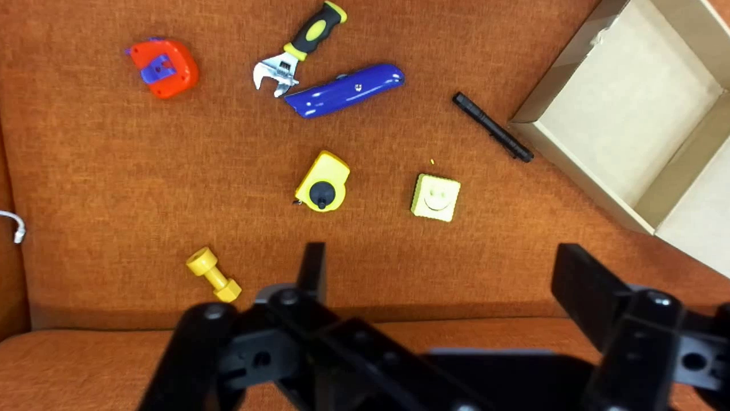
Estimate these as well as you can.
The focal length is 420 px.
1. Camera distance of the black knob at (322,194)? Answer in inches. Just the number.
18.6
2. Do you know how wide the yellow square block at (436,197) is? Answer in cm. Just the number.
5.4
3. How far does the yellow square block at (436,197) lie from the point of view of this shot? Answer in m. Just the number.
0.512
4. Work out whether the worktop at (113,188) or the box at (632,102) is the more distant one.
box
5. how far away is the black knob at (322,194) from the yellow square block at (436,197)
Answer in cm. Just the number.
14.1
